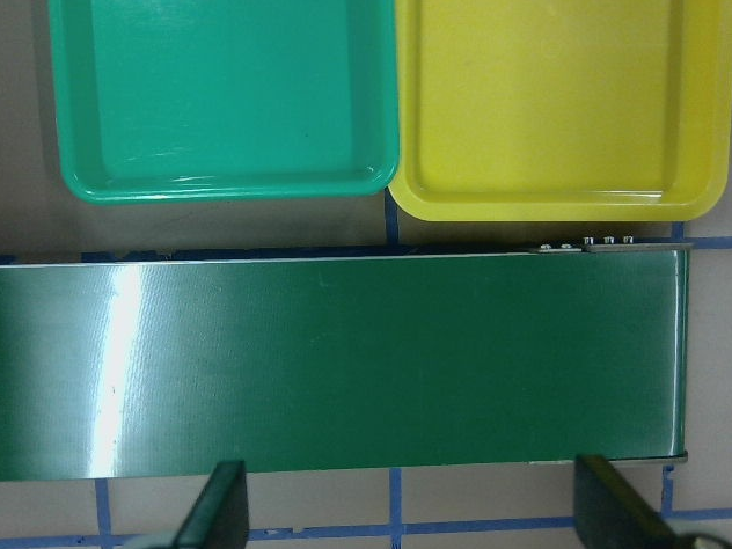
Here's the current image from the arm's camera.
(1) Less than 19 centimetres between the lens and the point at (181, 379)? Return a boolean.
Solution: False
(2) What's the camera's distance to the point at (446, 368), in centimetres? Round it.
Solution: 37 centimetres
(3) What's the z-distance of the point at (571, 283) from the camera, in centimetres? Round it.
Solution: 37 centimetres
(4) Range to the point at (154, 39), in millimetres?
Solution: 408 millimetres
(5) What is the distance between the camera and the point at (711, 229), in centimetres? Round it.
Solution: 44 centimetres
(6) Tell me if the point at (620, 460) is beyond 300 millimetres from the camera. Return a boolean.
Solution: True
